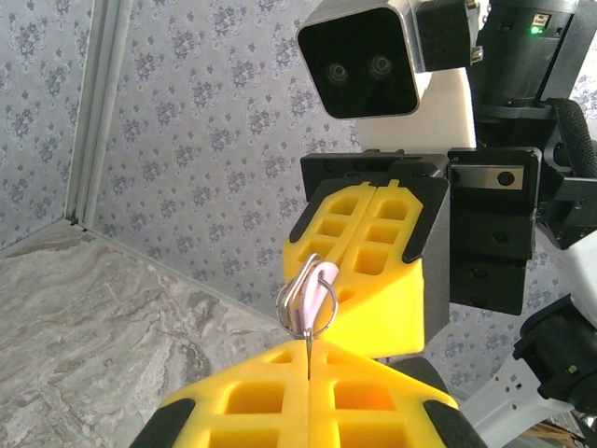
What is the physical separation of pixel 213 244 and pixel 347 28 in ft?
2.366

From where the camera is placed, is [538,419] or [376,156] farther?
[538,419]

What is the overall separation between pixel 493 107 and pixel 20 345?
655mm

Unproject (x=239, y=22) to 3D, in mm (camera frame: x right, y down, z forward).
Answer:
(-107, -338, 609)

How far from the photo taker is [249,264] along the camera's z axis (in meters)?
0.812

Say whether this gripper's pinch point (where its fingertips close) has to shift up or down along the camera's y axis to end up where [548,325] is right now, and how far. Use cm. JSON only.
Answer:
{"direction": "down", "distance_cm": 7.6}

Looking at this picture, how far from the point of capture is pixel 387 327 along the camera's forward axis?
0.113 metres

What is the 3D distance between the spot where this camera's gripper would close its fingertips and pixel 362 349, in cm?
2.7

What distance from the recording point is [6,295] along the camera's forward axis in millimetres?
578

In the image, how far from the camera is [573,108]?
0.204 meters

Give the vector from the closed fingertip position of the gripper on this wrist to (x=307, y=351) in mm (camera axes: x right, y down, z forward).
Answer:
(0, -6, -10)

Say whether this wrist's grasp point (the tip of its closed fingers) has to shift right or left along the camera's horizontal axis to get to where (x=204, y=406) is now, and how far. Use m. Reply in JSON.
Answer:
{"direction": "left", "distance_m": 0.018}

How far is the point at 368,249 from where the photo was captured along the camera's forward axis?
0.395 feet

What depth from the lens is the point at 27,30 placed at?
0.514 m

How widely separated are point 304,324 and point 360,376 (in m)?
0.034

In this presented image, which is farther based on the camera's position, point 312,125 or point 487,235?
point 312,125

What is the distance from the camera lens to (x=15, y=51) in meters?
0.513

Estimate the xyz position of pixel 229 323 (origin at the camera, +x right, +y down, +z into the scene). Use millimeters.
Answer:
(-147, 196, 726)

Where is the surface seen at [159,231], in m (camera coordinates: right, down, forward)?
(-0.322, 0.014, 0.817)

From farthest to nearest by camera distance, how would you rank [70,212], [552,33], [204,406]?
1. [70,212]
2. [552,33]
3. [204,406]

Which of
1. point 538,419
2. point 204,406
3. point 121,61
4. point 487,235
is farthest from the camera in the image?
point 121,61

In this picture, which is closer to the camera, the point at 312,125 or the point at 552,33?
the point at 552,33

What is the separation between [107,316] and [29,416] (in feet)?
0.606

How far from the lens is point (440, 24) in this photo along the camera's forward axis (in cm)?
12.3

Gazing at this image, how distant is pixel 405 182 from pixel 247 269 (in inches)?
27.90

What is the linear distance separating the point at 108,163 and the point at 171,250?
0.227 meters

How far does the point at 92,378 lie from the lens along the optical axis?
0.530 meters
